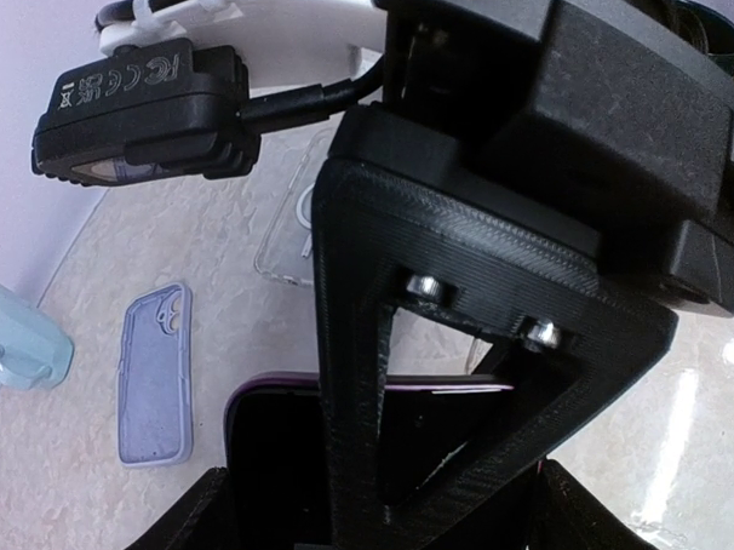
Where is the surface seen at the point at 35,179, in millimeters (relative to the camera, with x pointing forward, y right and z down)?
(406, -407, -117)

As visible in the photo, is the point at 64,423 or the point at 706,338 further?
the point at 64,423

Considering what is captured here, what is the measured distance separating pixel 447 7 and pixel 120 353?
0.392 meters

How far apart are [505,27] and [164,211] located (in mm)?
439

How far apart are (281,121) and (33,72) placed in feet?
1.675

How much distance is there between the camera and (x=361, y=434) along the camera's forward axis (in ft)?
0.224

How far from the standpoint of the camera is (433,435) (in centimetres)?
7.9

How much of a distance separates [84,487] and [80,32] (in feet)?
1.686

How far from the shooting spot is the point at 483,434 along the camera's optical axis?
0.074 meters

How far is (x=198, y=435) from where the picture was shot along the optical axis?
0.279 metres

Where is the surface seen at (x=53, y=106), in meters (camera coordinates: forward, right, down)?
(0.072, -0.069, -0.037)

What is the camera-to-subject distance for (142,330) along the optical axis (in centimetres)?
34.1

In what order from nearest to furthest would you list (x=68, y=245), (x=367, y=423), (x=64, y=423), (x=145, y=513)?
(x=367, y=423) < (x=145, y=513) < (x=64, y=423) < (x=68, y=245)

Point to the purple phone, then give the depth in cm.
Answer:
(271, 471), 8.8 cm

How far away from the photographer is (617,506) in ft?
0.602

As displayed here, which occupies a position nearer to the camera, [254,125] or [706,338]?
[254,125]

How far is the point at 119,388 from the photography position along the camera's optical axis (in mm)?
320

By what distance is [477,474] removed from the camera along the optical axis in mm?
71
